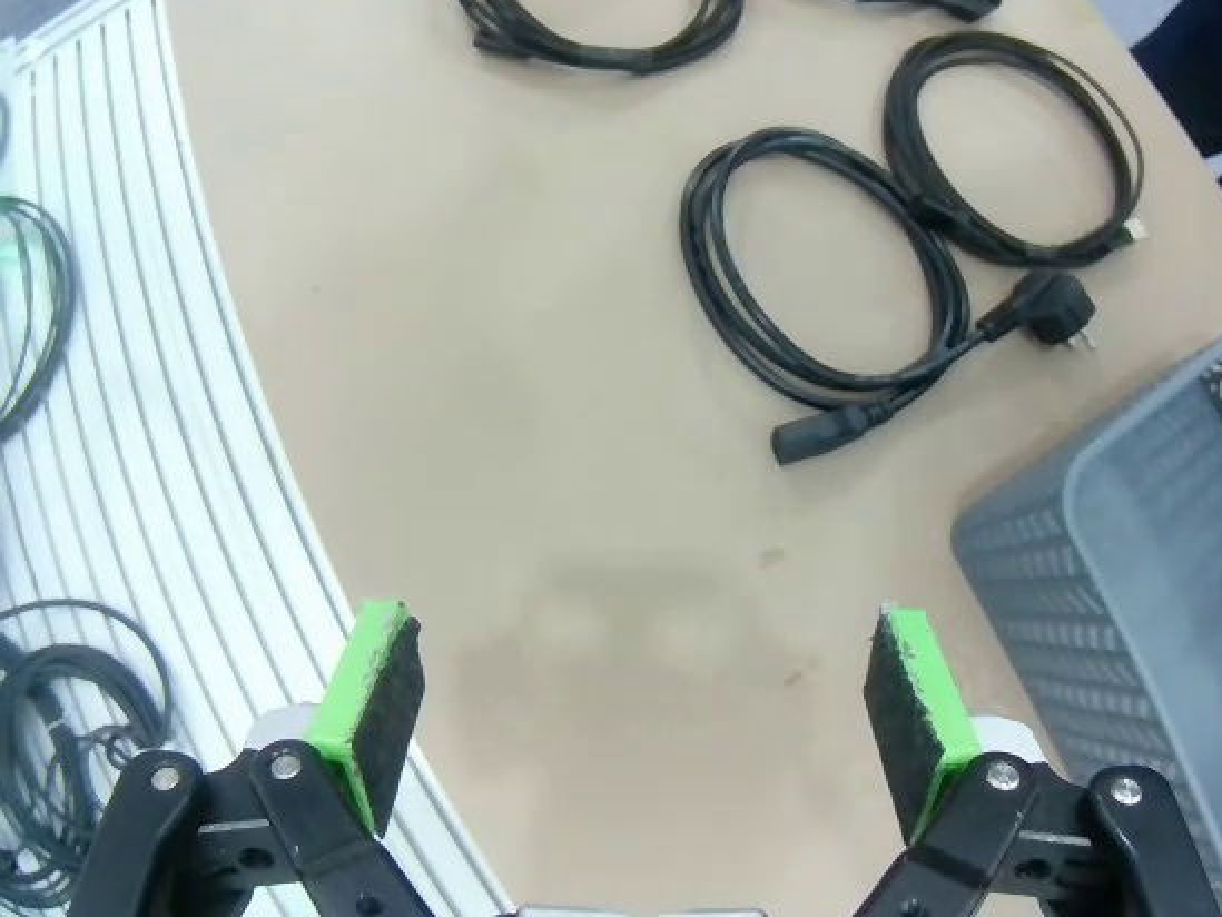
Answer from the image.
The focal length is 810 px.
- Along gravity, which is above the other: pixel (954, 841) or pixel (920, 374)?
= pixel (954, 841)
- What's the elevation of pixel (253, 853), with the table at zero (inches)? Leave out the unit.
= 11.4
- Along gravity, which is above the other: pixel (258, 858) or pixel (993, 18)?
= pixel (258, 858)
